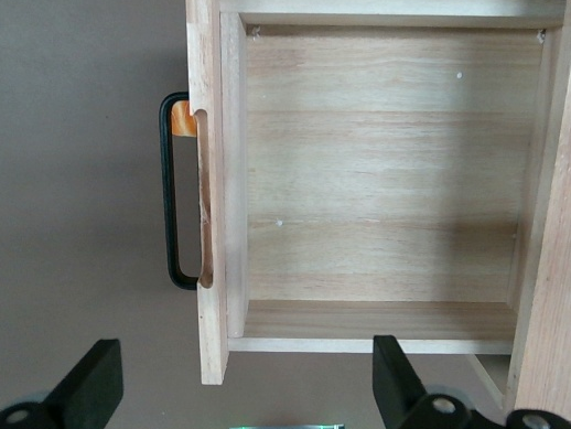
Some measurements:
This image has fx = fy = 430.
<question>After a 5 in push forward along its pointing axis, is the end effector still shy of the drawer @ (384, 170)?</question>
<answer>yep</answer>
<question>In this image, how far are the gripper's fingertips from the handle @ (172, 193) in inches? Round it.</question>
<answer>8</answer>
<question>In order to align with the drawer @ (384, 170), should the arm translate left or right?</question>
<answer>right</answer>
